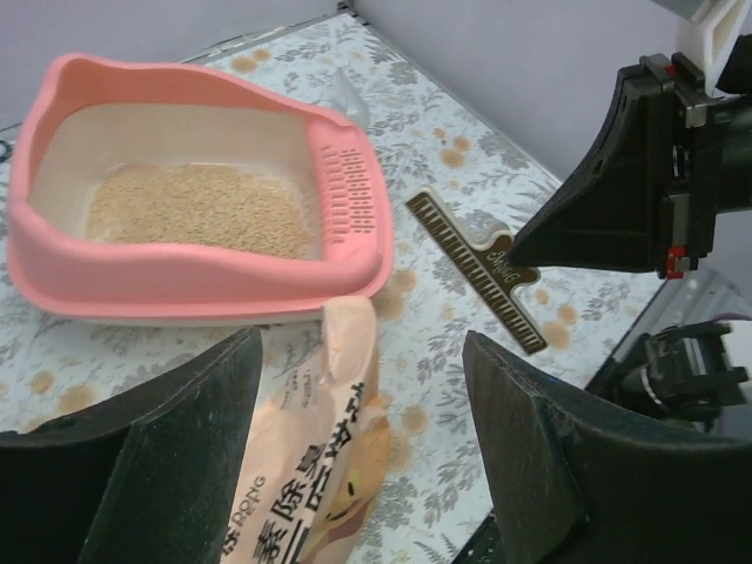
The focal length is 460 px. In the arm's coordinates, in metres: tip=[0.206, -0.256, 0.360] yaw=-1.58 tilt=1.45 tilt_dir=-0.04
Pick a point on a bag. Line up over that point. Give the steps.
Bag: pixel (317, 449)
Where the gripper would land: (305, 458)
Offset right in the image ≈ 0.007 m
Offset up in the image ≈ 0.005 m
Image right, in the arm's axes = (cos(yaw), sin(yaw)) = (cos(-1.58), sin(-1.58)) = (-0.009, -1.000)
Image up, in the arm's axes = (-sin(yaw), cos(yaw)) = (1.000, -0.009)
Move = offset right × image right + offset up × image up = 0.007 × (-0.009, -1.000) + 0.005 × (1.000, -0.009) = (0.005, -0.007) m
New position = tip + move = (0.206, -0.256) + (0.005, -0.007) = (0.211, -0.263) m
Distance to move = √(0.005² + (-0.007)²) = 0.009 m
Lined up before the move (within 0.02 m)? 0.009 < 0.02, so yes
